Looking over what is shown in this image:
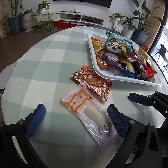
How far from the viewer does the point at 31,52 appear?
0.620ft

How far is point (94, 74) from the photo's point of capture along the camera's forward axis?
0.170 meters

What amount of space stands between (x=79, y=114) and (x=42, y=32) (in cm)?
182.7

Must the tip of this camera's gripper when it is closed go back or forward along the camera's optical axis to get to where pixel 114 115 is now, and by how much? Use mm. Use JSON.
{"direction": "back", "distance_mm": 38}

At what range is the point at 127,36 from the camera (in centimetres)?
158.6

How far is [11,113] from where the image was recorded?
3.71 inches

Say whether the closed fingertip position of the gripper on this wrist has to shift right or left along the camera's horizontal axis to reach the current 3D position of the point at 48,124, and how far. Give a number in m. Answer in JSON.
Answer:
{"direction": "left", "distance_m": 0.043}

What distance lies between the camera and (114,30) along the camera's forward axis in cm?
148.1

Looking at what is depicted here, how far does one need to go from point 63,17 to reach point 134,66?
219.1 cm

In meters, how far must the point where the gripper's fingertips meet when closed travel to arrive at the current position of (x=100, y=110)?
0.045

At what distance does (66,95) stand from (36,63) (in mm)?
113

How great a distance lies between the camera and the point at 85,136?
108 mm

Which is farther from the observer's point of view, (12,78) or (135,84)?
(135,84)

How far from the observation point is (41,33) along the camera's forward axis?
1240 millimetres

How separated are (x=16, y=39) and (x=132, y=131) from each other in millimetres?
2062

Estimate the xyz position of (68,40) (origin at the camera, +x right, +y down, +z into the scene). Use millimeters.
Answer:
(-54, -156, 254)

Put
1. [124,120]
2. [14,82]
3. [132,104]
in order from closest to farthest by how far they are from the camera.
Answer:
[124,120], [14,82], [132,104]

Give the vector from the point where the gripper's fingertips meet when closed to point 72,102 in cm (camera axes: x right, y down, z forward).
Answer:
(-0.8, -0.1, 0.0)

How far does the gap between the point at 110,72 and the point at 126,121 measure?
0.133 meters

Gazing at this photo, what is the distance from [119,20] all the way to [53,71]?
2157 millimetres

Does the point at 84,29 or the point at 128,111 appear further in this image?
the point at 84,29

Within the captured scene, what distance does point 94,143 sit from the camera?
10.2cm

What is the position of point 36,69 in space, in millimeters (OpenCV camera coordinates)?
(-110, -34, 159)

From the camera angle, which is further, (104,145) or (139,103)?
(139,103)

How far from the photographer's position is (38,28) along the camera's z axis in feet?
4.635

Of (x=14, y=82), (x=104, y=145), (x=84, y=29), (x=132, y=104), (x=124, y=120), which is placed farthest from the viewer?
(x=84, y=29)

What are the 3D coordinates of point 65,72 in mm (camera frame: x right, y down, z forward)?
(-40, -26, 170)
